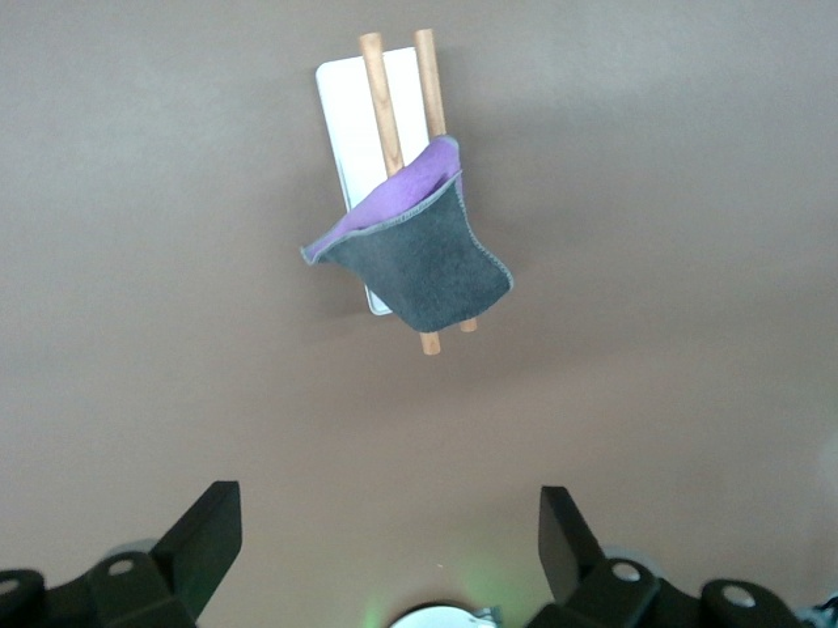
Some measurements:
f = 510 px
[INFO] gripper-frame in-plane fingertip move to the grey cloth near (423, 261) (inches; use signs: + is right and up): [0.4, 3.4]
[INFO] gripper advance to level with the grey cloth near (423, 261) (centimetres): 23.1
